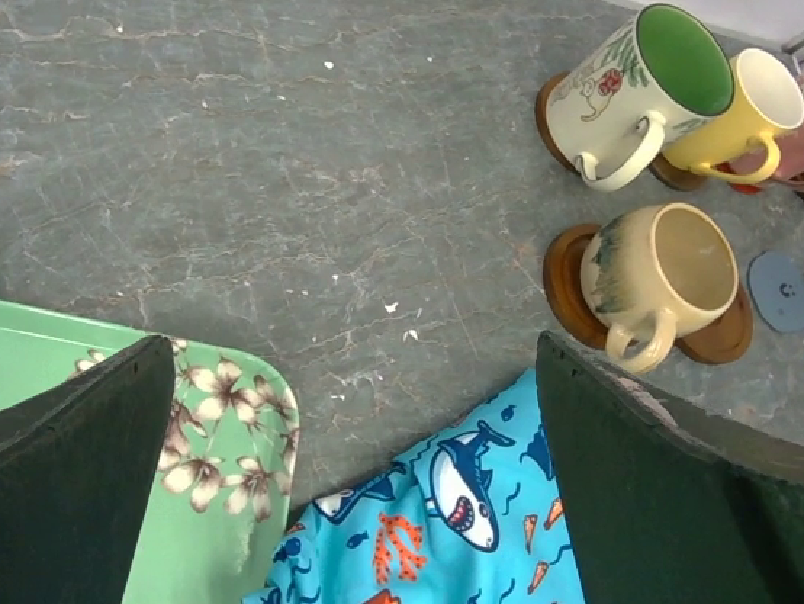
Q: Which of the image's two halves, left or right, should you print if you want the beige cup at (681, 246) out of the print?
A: left
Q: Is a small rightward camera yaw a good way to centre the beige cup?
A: yes
